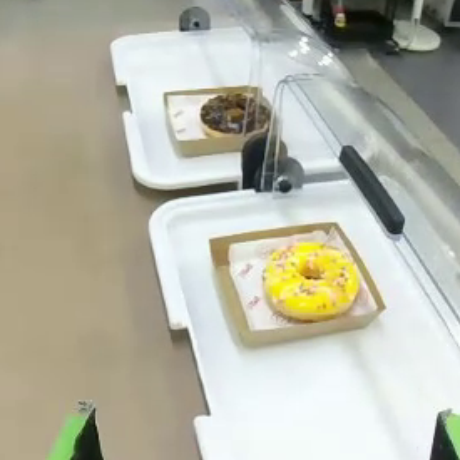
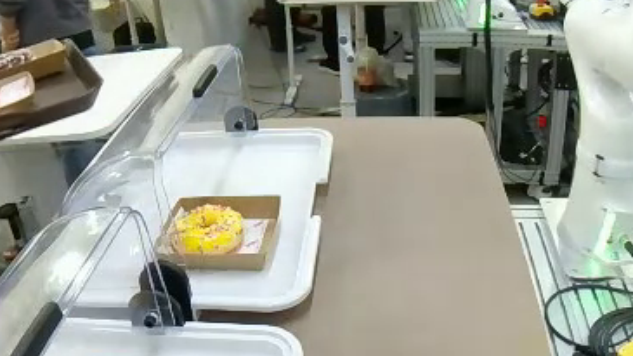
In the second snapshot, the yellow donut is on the left.
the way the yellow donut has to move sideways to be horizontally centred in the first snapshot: left.
